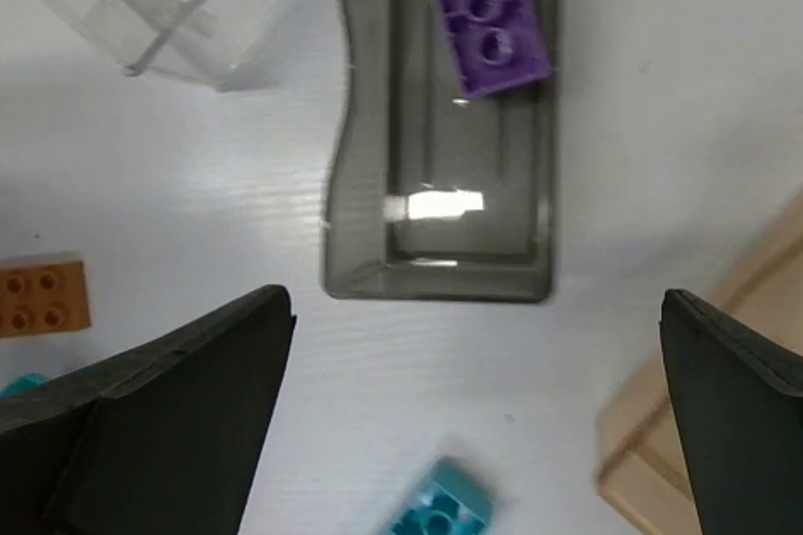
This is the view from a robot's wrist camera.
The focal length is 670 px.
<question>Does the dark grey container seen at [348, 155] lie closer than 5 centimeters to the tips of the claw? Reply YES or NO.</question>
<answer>NO.</answer>
